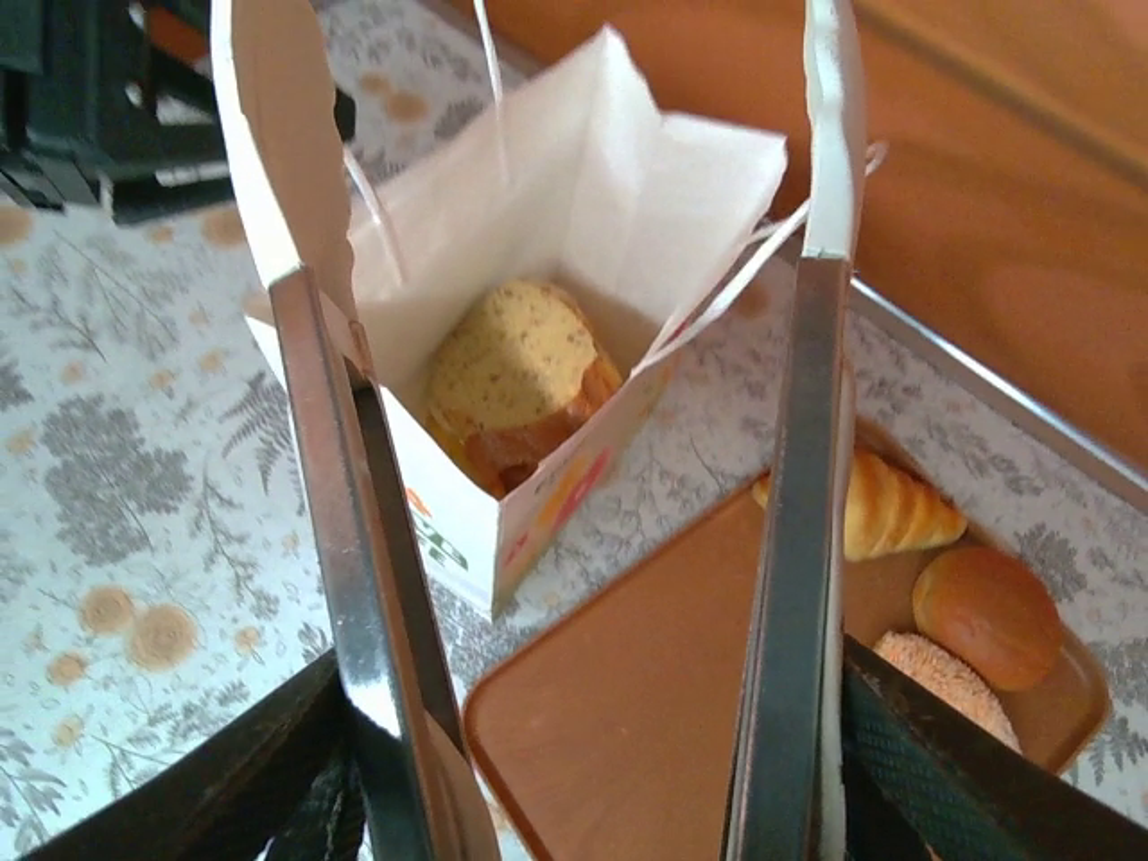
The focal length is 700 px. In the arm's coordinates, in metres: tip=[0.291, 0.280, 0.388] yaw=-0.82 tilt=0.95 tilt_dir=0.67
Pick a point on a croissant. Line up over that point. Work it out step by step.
Croissant: at (894, 515)
Where the gripper would land: (520, 765)
Error right in the picture ~ 0.247 m
Error up in the picture ~ 0.149 m
Picture right, in the arm's axes = (cos(yaw), sin(yaw)) = (cos(-0.82), sin(-0.82)) = (0.682, -0.731)
Picture up, in the arm's axes = (-sin(yaw), cos(yaw)) = (0.731, 0.682)
Move = error right * picture right + error up * picture up = 0.247 * (0.682, -0.731) + 0.149 * (0.731, 0.682) = (0.277, -0.079) m
New position = tip + move = (0.291, 0.280) + (0.277, -0.079) = (0.568, 0.201) m
Distance to move = sqrt(0.277**2 + (-0.079)**2) = 0.288 m
Lined up before the move (within 0.02 m)? 0.288 >= 0.02, so no
